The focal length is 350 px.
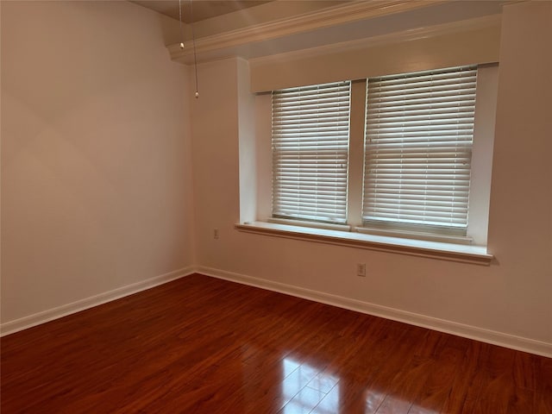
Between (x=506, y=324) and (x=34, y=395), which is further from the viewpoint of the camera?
(x=506, y=324)

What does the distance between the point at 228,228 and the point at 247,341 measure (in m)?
1.53

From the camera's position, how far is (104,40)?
3.10 meters

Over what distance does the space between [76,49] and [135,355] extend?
8.13 ft

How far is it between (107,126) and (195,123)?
102 cm

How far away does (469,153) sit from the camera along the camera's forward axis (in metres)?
2.81

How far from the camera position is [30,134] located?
267 cm

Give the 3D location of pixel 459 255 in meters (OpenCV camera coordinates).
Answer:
(1.37, 0.36, 2.62)

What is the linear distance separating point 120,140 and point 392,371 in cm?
297

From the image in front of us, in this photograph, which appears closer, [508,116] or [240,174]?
[508,116]

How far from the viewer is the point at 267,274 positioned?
367 cm

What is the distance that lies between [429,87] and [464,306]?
5.82 feet

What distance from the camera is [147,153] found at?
3.55 m

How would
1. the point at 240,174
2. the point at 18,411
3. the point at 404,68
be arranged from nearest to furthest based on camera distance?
the point at 18,411 < the point at 404,68 < the point at 240,174

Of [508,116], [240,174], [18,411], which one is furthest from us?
[240,174]

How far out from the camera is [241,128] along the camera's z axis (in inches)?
147

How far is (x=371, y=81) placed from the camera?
3.20 m

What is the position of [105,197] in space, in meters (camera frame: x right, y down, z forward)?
(-1.57, -0.09, 3.24)

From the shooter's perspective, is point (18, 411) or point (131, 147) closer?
point (18, 411)

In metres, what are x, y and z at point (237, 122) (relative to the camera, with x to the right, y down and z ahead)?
(-0.40, -0.88, 3.68)

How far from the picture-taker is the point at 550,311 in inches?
93.0

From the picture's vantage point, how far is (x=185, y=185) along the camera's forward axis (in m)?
4.02

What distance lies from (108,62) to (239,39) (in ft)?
3.92
